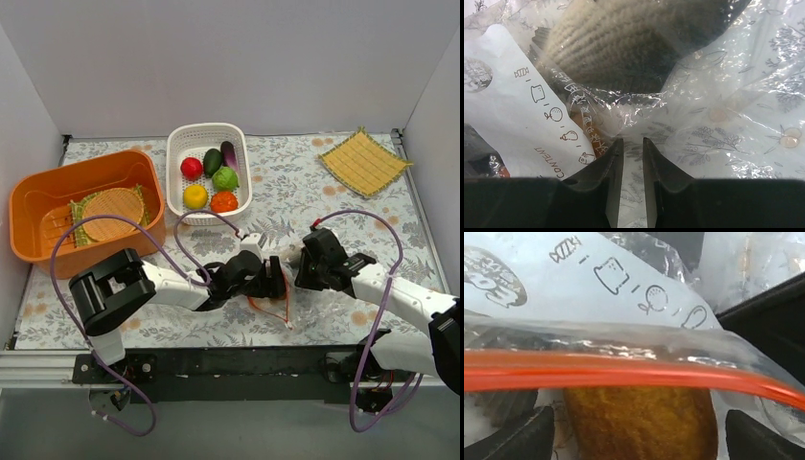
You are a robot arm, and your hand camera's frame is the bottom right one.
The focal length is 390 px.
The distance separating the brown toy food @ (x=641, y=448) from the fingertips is 2.2 cm.
